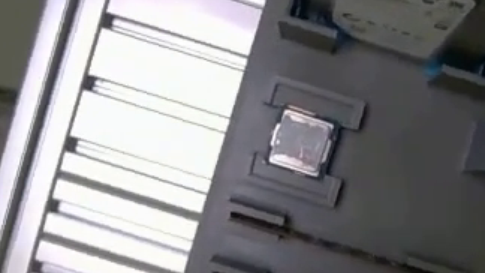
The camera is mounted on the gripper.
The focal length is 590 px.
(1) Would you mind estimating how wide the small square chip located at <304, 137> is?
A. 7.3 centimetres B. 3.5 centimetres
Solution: B
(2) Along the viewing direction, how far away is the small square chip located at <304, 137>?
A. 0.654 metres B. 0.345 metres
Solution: B
